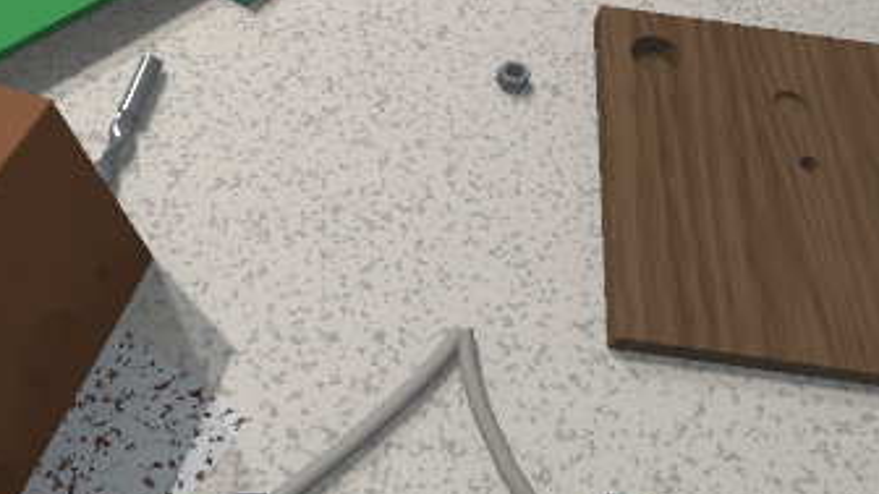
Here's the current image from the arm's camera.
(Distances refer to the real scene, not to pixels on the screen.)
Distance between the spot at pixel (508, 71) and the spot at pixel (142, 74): 159 mm
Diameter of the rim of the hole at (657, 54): 25 mm
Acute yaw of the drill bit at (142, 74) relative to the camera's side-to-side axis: 85 deg
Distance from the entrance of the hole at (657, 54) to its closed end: 8 mm
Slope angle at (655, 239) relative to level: 0 deg
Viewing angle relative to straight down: 32 deg
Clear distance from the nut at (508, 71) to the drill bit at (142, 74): 147 mm
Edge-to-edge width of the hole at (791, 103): 16 mm
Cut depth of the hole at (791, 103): 3 mm
